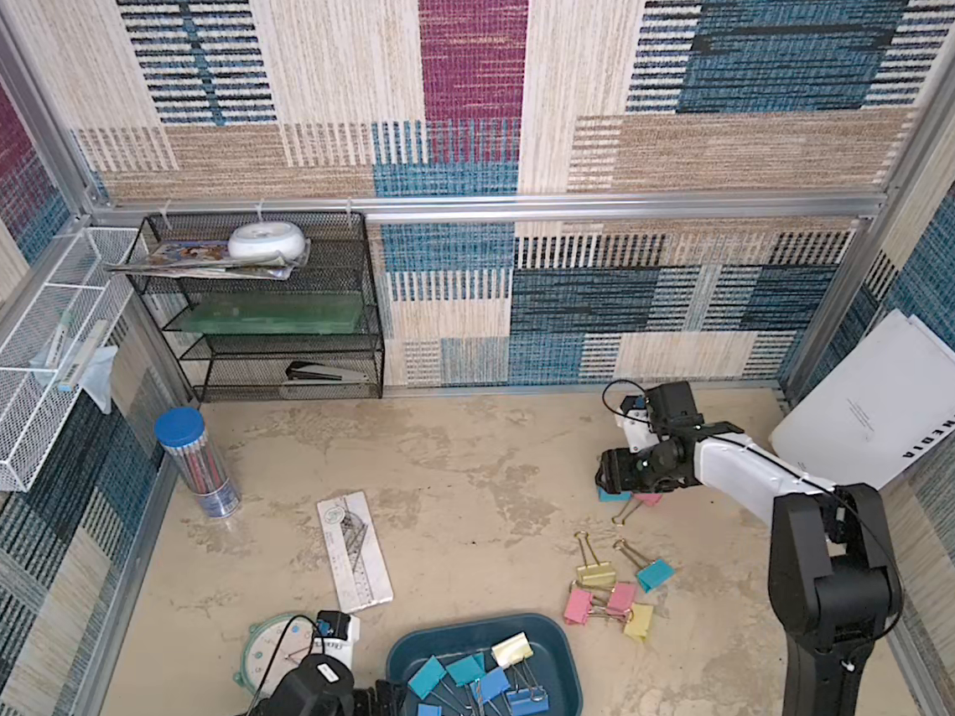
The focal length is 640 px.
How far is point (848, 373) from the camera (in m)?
0.957
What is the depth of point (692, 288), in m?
1.112
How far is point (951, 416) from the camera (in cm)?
81.2
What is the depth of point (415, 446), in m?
1.153
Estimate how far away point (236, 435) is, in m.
1.170
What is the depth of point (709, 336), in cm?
119.3
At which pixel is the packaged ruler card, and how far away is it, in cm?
(362, 580), 97.2 cm
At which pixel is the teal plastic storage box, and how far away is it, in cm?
(466, 685), 85.5 cm
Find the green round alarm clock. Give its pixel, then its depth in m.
(272, 643), 0.892 m
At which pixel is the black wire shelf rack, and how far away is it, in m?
(246, 302), 1.066 m
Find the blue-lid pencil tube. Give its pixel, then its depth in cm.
(183, 432), 91.5 cm
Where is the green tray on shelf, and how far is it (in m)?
(323, 311), 1.079 m
